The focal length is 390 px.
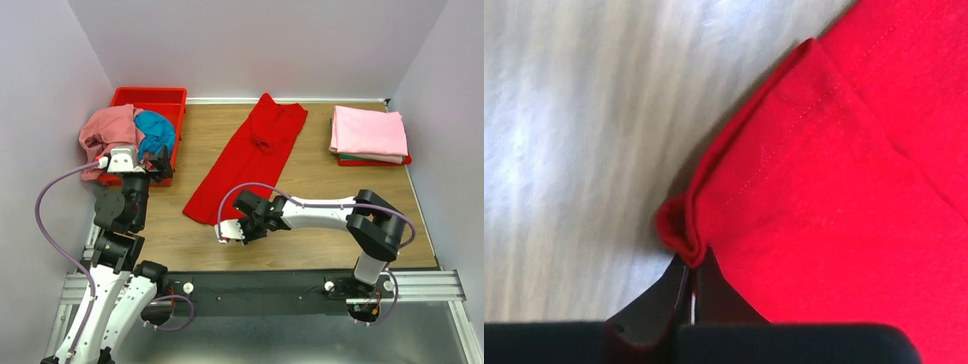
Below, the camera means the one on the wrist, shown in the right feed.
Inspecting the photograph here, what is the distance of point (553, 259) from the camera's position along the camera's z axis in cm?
14.0

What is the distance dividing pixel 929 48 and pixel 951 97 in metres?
0.020

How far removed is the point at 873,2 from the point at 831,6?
0.56 inches

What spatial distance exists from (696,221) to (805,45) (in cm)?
7.0

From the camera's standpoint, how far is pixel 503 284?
0.140 m

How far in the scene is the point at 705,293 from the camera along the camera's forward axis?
0.095 metres

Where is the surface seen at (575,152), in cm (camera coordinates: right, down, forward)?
(-5.0, -1.0, 12.8)

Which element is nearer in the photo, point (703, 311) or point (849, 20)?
point (703, 311)

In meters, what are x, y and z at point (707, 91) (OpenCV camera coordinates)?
(-0.006, -0.030, 0.130)

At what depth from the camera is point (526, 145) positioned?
0.407ft

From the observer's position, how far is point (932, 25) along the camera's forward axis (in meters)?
0.136

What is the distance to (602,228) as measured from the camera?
5.50 inches

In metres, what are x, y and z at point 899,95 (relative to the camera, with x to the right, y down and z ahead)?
(0.061, -0.031, 0.141)

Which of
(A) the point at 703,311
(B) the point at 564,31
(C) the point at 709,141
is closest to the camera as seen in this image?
(A) the point at 703,311

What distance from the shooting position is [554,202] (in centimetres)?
13.3

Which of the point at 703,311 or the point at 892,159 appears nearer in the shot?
the point at 703,311

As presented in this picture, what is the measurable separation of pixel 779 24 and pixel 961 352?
0.177 metres

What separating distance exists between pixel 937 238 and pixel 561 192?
149mm

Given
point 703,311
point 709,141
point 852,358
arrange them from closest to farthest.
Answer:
point 852,358 → point 703,311 → point 709,141

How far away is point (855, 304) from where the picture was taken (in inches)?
6.57

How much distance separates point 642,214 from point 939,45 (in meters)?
0.119

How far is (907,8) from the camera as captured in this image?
132mm

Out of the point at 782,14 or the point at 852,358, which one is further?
the point at 782,14
